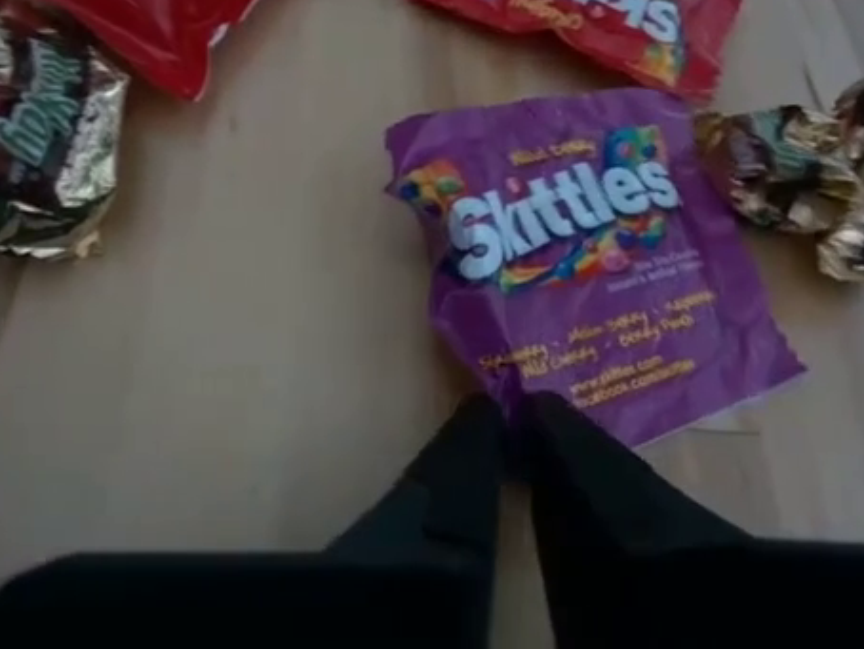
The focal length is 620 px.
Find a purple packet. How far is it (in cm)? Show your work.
Location: (592, 254)
Opposite edges: (513, 102), (658, 436)
Apparent size = √((658 − 513)² + (436 − 102)²) = 364 px
Real size ≈ 7.0 cm
Distance = focal length × real size / apparent size = 620 × 7.0 / 364 = 11.9 cm
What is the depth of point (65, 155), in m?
0.099
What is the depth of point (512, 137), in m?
0.121
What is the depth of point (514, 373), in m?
0.107
